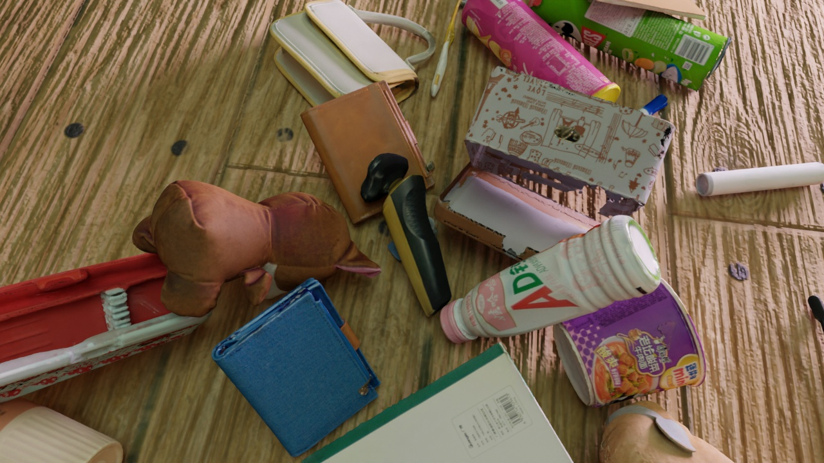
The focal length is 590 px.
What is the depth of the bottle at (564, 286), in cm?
52.2
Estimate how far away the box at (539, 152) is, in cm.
59.0
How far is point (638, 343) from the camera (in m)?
0.486
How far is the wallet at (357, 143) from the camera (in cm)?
63.9
